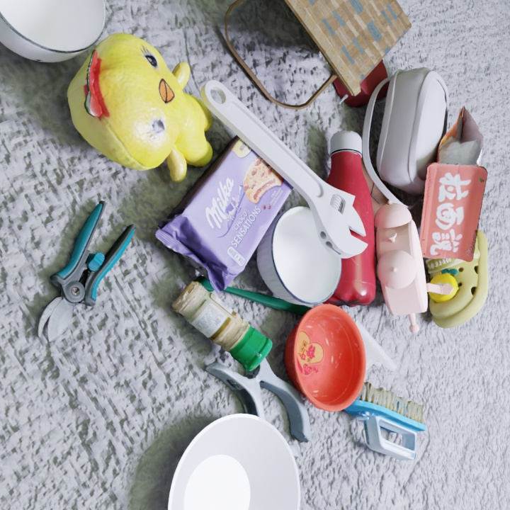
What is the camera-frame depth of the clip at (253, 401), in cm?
75.5
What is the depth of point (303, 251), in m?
0.76
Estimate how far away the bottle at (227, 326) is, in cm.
69.1
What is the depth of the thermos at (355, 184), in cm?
86.7
